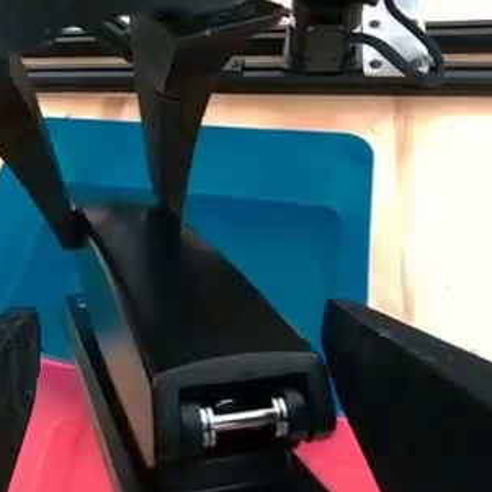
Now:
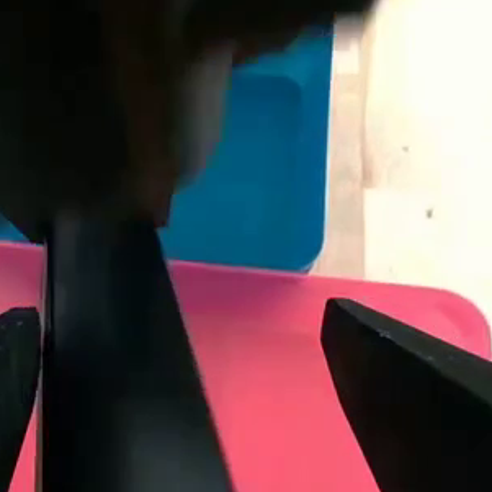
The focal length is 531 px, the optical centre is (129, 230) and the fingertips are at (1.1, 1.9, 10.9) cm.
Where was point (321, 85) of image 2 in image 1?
[361, 216]
